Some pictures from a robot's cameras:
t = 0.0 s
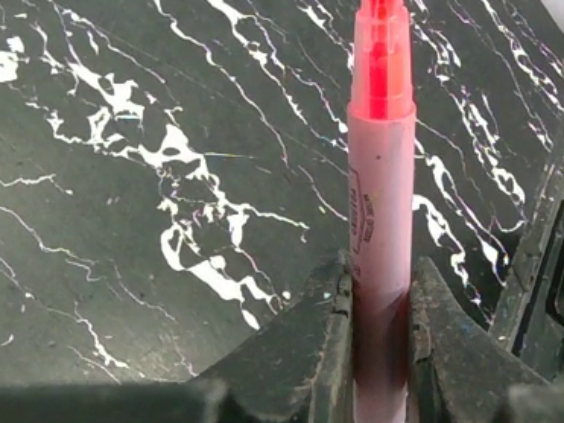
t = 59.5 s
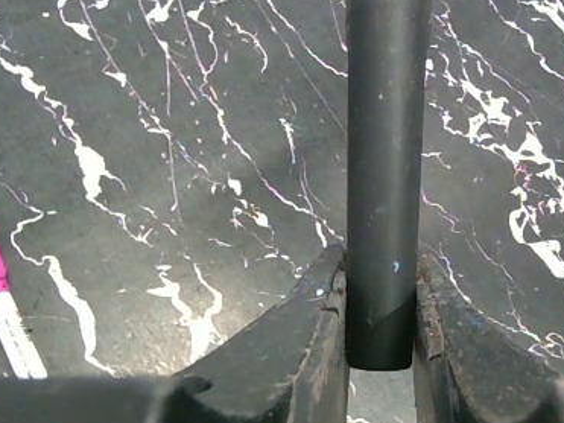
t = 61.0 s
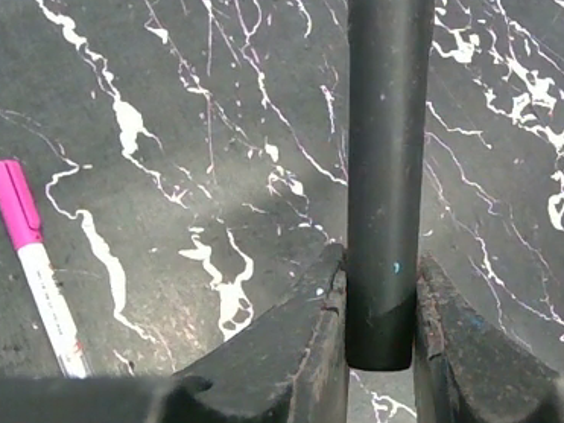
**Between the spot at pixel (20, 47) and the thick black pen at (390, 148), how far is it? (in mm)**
262 millimeters

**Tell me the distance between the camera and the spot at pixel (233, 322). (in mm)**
303 millimeters

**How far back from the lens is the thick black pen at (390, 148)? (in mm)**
116 millimeters

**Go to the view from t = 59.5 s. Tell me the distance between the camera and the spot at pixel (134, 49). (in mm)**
362 millimeters

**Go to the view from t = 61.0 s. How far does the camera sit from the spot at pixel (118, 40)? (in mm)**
337 millimeters

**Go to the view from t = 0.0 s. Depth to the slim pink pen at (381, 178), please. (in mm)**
108 millimeters

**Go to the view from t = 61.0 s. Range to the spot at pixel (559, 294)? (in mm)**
334 millimeters

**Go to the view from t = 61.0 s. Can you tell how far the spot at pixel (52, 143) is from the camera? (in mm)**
316 millimeters

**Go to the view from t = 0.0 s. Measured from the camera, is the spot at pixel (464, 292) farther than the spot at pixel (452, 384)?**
yes

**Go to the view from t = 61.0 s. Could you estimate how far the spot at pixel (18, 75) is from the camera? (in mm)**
324 millimeters

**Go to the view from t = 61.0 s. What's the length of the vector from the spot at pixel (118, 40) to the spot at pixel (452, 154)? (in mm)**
181 millimeters

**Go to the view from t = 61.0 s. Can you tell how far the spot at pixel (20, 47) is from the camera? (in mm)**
327 millimeters

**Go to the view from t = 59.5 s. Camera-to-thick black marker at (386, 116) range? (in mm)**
116 millimeters

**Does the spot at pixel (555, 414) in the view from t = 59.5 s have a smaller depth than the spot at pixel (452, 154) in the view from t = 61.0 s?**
yes

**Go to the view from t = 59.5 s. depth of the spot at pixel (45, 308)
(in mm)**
307 millimeters

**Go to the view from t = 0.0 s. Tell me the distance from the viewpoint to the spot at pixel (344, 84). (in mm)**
435 millimeters

